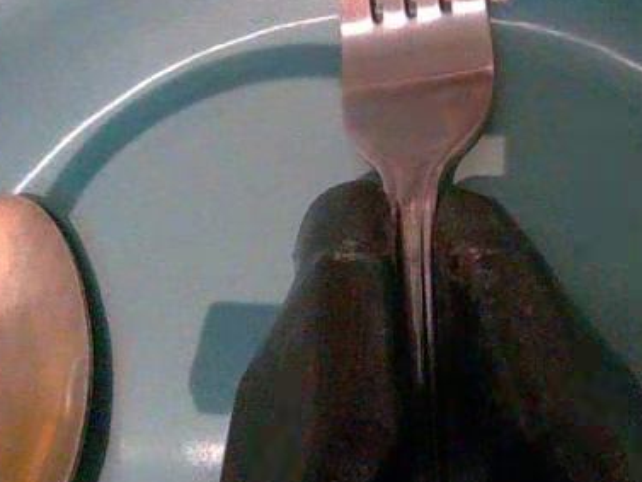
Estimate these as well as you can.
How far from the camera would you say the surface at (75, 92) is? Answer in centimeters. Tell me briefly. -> It's about 10.6 centimeters away.
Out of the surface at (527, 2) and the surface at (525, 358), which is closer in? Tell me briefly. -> The surface at (525, 358) is the nearer one.
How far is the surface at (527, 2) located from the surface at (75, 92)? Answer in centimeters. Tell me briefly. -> ~6.9 centimeters
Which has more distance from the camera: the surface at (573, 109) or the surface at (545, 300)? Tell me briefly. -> The surface at (573, 109) lies farther out.
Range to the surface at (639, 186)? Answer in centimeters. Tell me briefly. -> Maybe 9.8 centimeters.
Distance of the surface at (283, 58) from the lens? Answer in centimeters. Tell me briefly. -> Around 11.1 centimeters.
